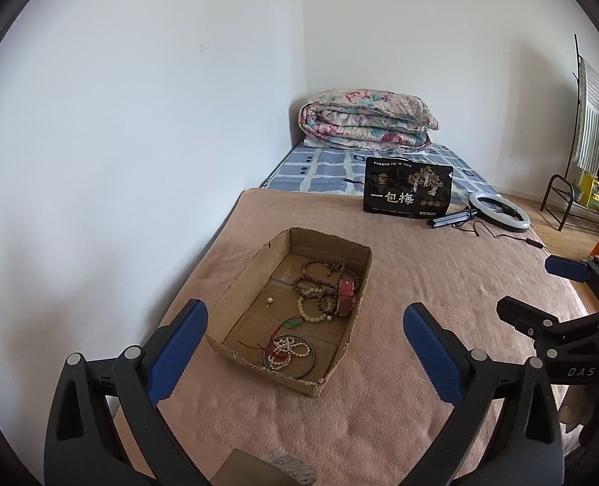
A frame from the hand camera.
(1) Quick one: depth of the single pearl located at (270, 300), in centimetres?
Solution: 37.6 centimetres
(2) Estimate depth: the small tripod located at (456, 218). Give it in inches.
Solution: 21.3 inches
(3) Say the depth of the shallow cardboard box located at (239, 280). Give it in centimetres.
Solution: 34.4 centimetres
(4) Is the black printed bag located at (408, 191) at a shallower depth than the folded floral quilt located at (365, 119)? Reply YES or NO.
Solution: YES
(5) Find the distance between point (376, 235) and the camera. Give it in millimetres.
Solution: 526 millimetres
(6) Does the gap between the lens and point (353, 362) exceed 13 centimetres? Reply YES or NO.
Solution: YES
